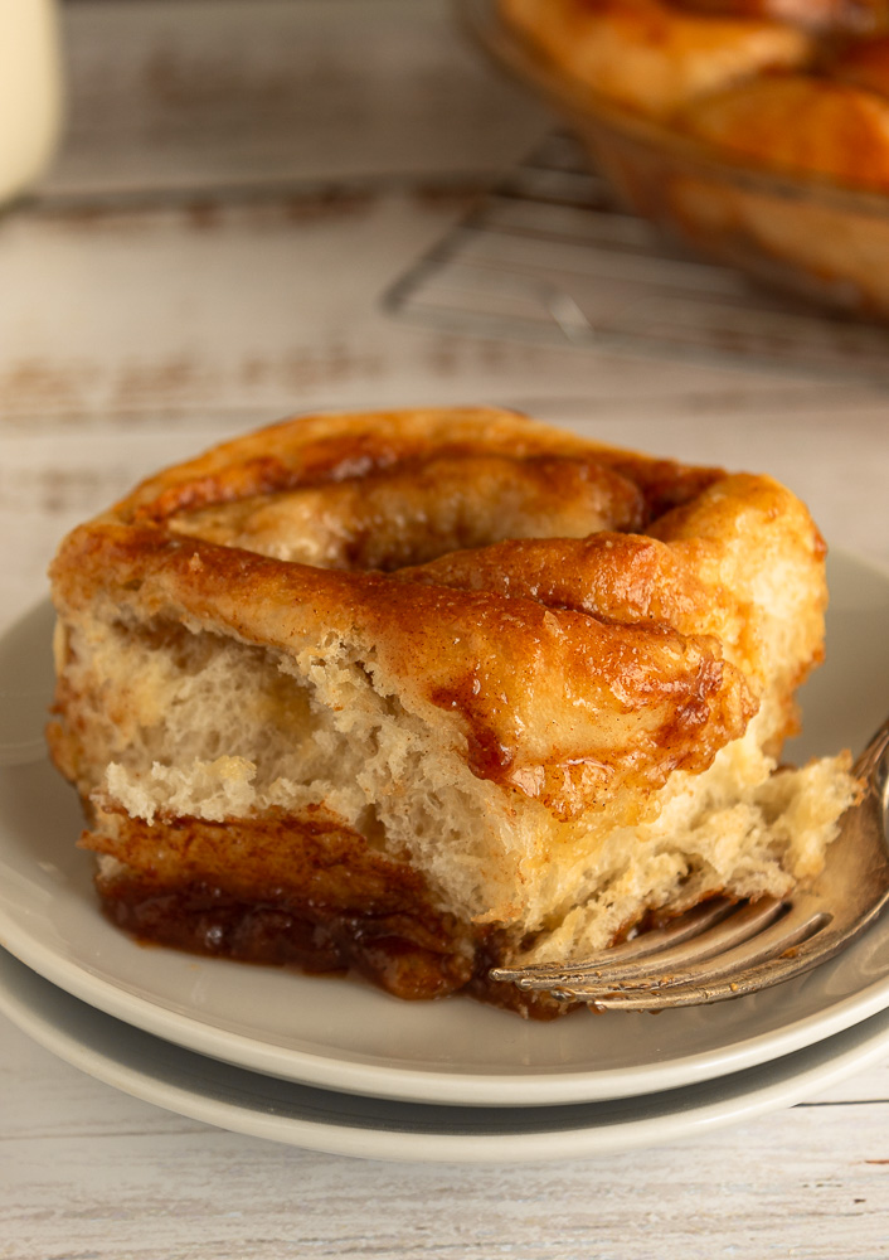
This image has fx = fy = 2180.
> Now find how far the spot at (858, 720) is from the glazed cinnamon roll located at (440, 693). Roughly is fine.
8 cm
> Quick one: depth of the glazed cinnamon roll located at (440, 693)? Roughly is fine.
25 cm
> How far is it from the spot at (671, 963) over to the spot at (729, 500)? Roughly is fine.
6 cm
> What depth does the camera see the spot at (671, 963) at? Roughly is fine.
26 cm
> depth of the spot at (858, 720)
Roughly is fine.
30 cm
